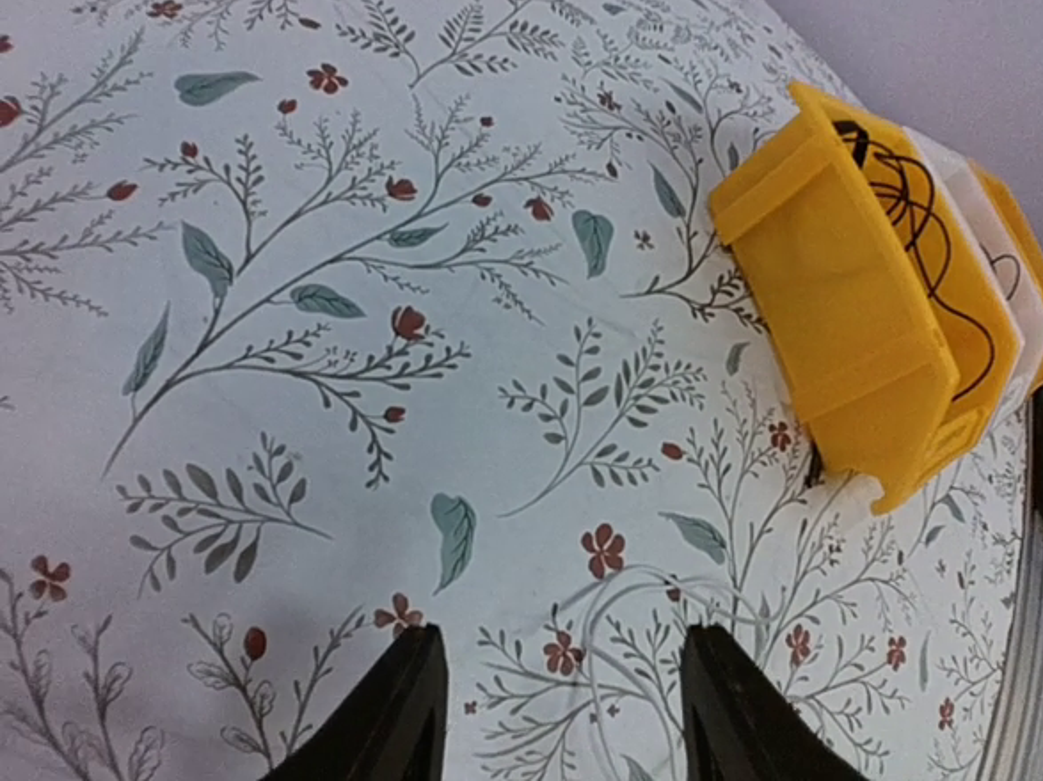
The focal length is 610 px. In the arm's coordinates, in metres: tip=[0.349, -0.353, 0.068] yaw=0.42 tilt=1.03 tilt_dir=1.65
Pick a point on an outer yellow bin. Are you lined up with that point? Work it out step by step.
Outer yellow bin: at (894, 380)
Going straight down, the gripper lands at: (440, 647)
Error right in the image ≈ 0.150 m
Error up in the image ≈ 0.088 m
Image right, in the arm's axes = (cos(yaw), sin(yaw)) = (cos(0.42), sin(0.42)) = (0.913, 0.408)
Image up, in the arm's axes = (-sin(yaw), cos(yaw)) = (-0.408, 0.913)
Move = error right × image right + error up × image up = 0.150 × (0.913, 0.408) + 0.088 × (-0.408, 0.913) = (0.101, 0.142) m
Goal = tip + move = (0.349, -0.353) + (0.101, 0.142) = (0.450, -0.211) m
Length of the move = √(0.101² + 0.142²) = 0.174 m
Lined up (within 0.02 m)? 0.174 ≥ 0.02, so no
